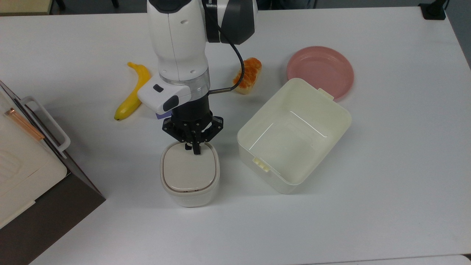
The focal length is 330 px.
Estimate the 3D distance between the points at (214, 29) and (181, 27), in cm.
9.9
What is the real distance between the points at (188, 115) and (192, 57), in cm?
12.8
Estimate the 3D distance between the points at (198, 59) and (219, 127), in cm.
17.3
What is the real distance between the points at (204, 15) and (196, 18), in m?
0.068
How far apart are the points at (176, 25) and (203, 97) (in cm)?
16.1
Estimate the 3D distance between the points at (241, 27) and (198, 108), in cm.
16.4
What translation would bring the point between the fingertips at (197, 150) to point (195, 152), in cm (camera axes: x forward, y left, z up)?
-1.2, 0.3, -0.3
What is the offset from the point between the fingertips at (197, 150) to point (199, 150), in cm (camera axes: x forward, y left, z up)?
-1.4, -0.7, 0.1
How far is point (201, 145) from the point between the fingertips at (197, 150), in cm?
3.0
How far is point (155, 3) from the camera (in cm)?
47.5
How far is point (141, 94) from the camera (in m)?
0.565
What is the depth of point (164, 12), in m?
0.471
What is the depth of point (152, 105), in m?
0.548
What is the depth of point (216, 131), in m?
0.682
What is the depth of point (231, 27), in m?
0.561
